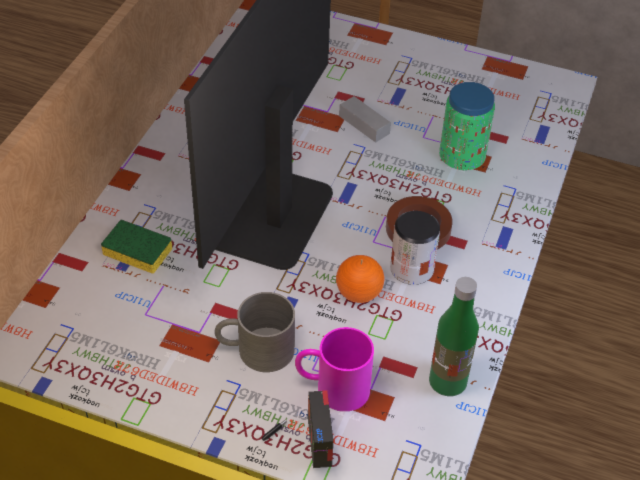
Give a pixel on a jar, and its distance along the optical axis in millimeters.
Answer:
(467, 126), 1939 millimeters

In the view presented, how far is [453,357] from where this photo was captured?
5.283 feet

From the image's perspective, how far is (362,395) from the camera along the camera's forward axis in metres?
1.646

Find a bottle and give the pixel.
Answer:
(455,341)

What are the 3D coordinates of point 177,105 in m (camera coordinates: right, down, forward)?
(-0.278, -0.262, 2.129)

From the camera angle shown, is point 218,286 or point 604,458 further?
point 604,458

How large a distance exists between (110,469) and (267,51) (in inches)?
25.78

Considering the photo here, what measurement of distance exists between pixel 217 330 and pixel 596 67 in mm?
1598

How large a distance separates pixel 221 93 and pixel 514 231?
2.160ft

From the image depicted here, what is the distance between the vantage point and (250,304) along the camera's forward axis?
1.702m

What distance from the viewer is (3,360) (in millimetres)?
1708

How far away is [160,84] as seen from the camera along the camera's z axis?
2074mm

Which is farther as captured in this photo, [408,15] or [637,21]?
[408,15]

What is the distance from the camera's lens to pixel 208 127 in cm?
150.3

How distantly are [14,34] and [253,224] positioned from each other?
5.930 feet

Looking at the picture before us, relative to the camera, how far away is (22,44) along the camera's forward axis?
335.7 centimetres

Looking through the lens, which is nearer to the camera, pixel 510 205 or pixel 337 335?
pixel 337 335

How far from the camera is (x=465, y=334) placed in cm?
157.7

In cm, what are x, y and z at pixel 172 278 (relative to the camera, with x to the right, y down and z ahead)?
(-24.7, 6.4, 183.0)
